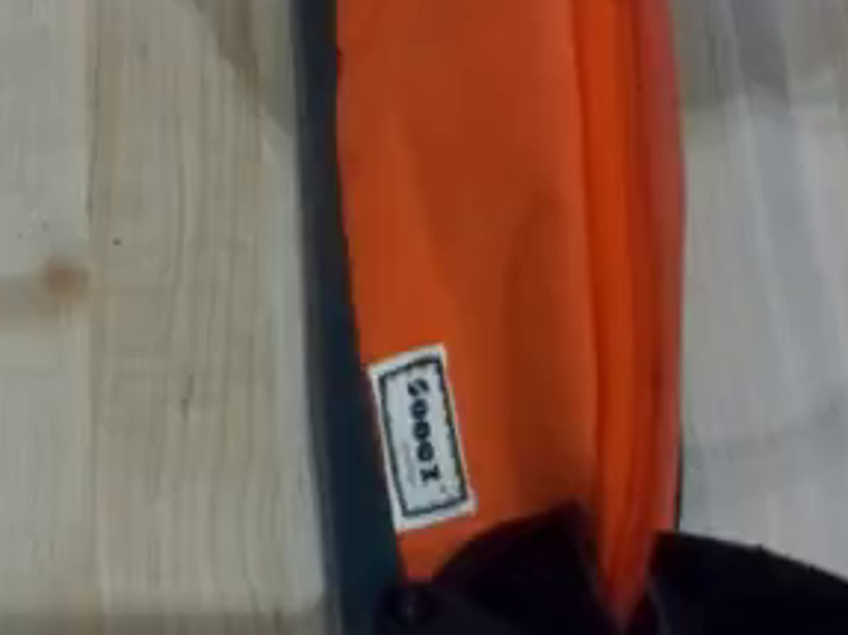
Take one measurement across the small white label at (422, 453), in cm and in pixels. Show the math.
True size ≈ 3.4 cm
Opposite edges: (403, 355), (436, 520)
Apparent size = sqrt((436 - 403)^2 + (520 - 355)^2) = 168 px
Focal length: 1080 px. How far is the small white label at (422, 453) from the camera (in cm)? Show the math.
Depth = focal length * true size / apparent size = 1080 * 3.4 / 168 = 21.9 cm
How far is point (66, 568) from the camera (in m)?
0.25
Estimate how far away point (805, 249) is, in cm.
31.2
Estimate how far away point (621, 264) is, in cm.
18.2
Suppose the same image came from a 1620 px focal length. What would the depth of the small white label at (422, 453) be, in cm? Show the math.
Depth = focal length * true size / apparent size = 1620 * 3.4 / 168 = 32.8 cm
